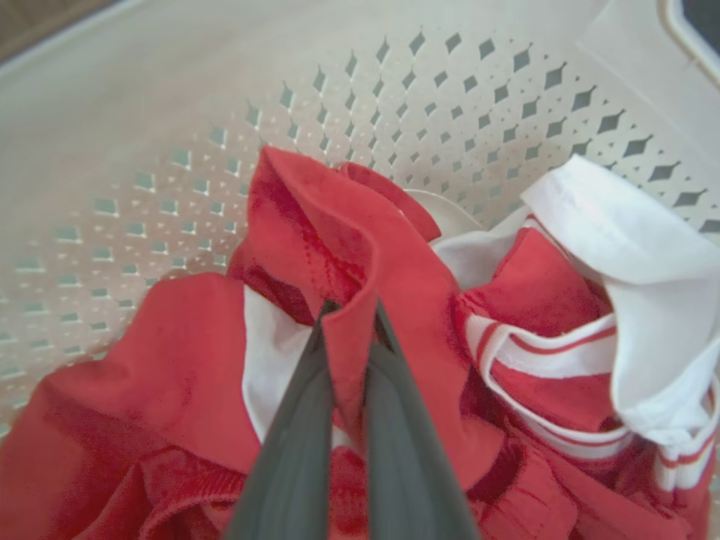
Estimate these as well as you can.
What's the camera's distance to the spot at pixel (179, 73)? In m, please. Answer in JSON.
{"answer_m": 0.096}

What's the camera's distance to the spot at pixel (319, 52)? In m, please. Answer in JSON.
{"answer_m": 0.122}

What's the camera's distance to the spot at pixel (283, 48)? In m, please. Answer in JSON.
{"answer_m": 0.112}

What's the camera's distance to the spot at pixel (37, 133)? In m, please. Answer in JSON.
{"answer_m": 0.081}

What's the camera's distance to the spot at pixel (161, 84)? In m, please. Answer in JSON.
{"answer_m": 0.095}

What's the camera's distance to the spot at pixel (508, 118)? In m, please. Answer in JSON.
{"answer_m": 0.157}

